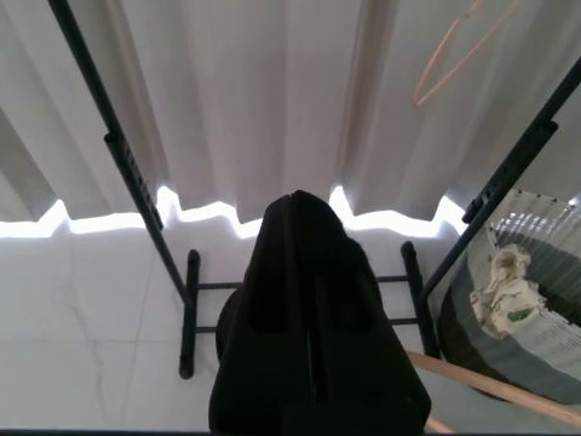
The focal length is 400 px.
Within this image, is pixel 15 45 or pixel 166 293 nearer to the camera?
pixel 15 45

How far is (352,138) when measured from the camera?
1.197 m

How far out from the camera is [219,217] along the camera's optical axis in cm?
140.2

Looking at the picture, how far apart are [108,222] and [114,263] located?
0.168 m

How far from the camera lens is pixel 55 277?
1.242m

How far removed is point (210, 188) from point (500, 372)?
0.992 metres

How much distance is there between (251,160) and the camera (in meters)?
1.225

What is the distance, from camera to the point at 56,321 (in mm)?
1171

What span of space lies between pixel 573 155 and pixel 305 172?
0.812m

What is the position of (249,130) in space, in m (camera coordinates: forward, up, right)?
(1.127, 0.252, -0.118)

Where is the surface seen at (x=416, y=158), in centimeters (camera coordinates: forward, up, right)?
(123.1, 18.3, 38.2)

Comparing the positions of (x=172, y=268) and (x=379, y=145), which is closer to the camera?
(x=172, y=268)

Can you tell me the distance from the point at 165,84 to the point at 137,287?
0.648 metres

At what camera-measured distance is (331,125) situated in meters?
1.128

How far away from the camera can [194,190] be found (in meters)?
1.362

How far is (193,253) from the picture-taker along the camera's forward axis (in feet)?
4.262

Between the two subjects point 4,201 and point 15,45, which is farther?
point 4,201

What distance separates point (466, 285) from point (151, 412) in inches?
35.28

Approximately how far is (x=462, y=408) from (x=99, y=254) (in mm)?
1209

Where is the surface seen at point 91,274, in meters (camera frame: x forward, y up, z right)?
(1.258, -0.187, -0.662)

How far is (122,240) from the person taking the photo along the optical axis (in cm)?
132.8
